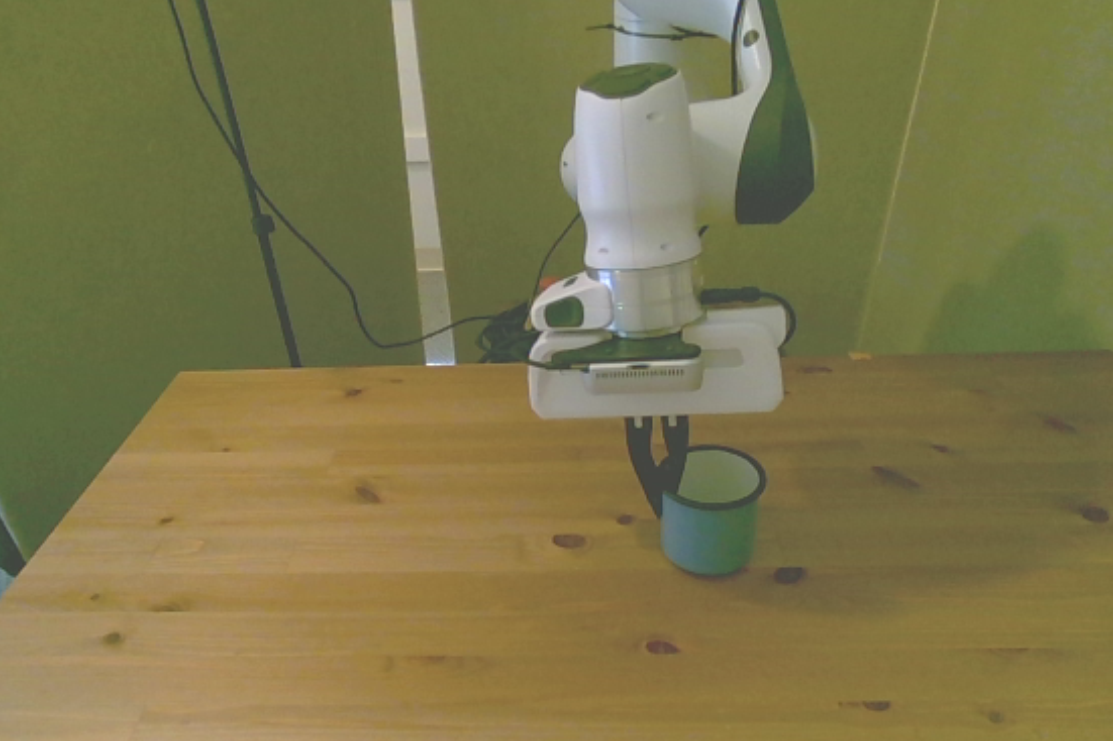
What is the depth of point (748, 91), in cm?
61.3
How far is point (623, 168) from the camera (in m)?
0.535
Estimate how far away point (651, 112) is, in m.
0.524
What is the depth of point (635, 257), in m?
0.560
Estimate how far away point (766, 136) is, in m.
0.583
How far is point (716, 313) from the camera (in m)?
0.602
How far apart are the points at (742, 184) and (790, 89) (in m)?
0.081
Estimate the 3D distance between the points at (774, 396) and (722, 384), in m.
0.040
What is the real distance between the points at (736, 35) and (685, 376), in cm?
28.6
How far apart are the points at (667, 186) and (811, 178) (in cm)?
13.6
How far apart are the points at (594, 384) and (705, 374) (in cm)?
8.7
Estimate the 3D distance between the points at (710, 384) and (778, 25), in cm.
29.3
